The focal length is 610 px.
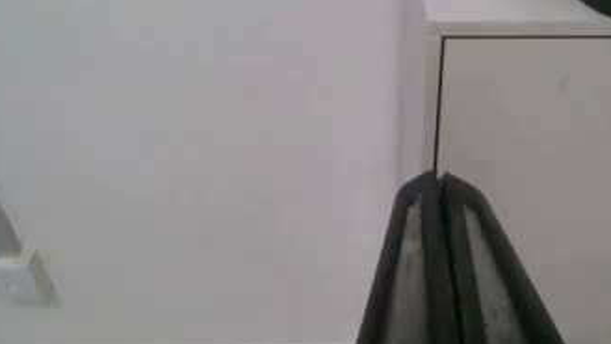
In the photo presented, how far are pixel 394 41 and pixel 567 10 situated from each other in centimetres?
33.5

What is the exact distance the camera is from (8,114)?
33.96 inches

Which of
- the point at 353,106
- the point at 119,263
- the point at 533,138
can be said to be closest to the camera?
the point at 533,138

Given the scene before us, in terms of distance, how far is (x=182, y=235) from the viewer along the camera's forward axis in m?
0.960

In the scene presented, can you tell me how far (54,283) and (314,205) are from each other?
0.461 meters

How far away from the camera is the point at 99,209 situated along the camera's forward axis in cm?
94.2

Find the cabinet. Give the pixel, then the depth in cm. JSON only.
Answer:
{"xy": [597, 196], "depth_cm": 50.0}

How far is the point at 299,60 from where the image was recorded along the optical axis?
78.7 centimetres

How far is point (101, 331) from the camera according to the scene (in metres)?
1.102

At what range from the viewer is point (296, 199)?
907mm

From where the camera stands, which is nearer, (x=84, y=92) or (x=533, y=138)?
(x=533, y=138)

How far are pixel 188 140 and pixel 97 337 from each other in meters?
0.470

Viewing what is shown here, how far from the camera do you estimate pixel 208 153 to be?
87.3cm

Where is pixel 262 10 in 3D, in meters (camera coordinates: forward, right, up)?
(0.759, -0.050, 0.194)

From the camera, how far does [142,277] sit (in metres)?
1.021

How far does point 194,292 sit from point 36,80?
40.5 centimetres

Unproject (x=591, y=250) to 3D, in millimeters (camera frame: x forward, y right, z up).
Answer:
(536, 269, -73)

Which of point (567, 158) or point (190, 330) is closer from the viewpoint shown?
point (567, 158)
